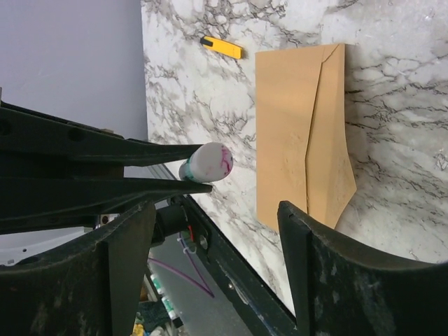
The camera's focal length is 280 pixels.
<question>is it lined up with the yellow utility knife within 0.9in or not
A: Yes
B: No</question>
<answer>B: No</answer>
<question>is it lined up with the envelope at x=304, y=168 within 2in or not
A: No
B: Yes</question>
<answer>A: No</answer>
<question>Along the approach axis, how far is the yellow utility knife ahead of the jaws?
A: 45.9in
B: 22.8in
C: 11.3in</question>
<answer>C: 11.3in</answer>
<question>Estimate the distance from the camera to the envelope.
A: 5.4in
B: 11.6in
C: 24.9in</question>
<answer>B: 11.6in</answer>
